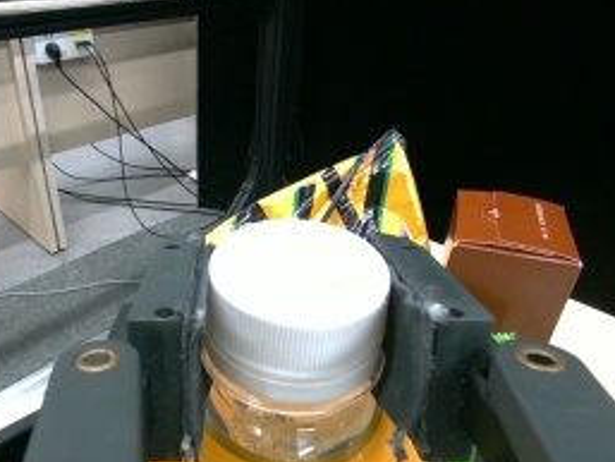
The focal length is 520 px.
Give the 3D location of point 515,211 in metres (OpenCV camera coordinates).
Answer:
(0.094, -0.009, 0.249)

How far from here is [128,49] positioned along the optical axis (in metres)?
1.490

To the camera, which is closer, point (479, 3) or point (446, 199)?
point (479, 3)

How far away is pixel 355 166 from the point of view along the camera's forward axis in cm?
27.2

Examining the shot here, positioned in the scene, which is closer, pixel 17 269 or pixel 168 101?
pixel 17 269

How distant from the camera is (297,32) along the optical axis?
4.199 feet

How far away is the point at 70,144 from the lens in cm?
146.9

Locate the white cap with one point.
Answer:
[300,293]

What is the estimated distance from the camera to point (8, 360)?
120.7 cm

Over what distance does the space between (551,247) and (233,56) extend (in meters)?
1.180

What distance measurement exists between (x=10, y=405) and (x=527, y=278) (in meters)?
0.359

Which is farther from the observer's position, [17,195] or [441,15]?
[17,195]

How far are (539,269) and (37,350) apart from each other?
1.318 m

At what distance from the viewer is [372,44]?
3.971 feet

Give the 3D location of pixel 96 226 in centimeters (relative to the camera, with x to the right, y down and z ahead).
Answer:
(-73.7, -1.7, 174.5)

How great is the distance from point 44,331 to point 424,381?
4.739 feet

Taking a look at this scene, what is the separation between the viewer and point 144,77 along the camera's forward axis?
157.4 centimetres

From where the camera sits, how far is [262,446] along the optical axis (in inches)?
2.95
